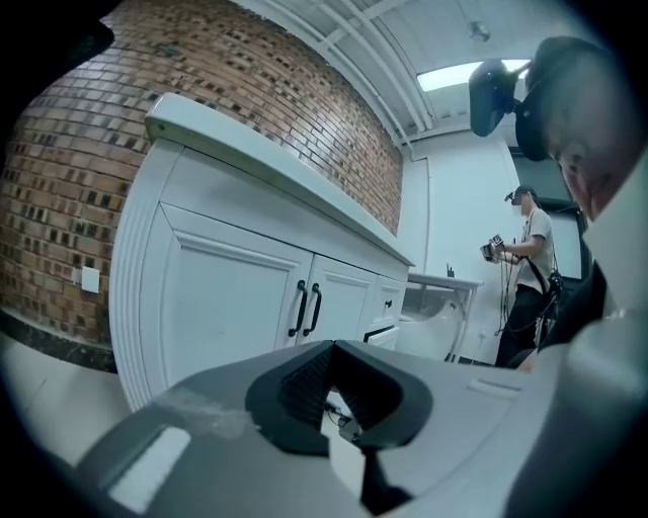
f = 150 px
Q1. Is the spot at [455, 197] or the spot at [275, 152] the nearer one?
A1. spot at [275, 152]

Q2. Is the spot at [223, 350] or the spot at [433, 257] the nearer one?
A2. spot at [223, 350]

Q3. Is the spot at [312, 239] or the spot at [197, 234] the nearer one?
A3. spot at [197, 234]

